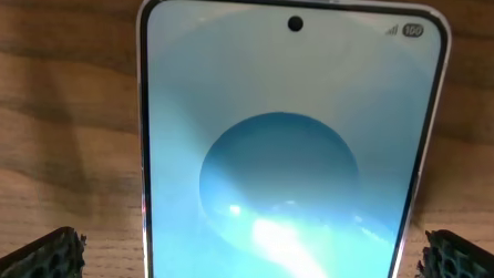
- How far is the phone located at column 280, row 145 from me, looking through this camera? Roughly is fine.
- 9 cm
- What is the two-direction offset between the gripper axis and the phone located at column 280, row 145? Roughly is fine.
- 1 cm right / 3 cm up
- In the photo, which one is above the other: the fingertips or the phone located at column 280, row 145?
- the phone located at column 280, row 145
